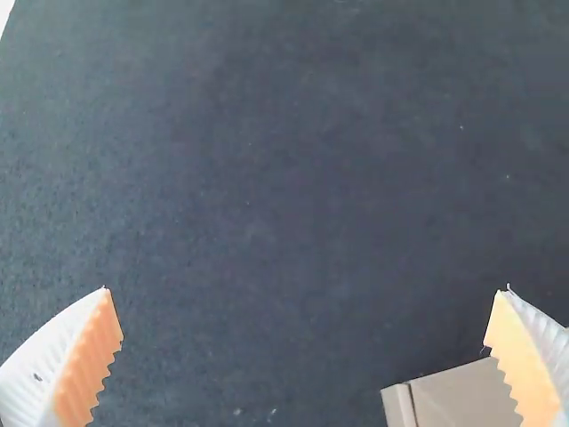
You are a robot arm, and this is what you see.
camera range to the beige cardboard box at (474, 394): 23.7 cm
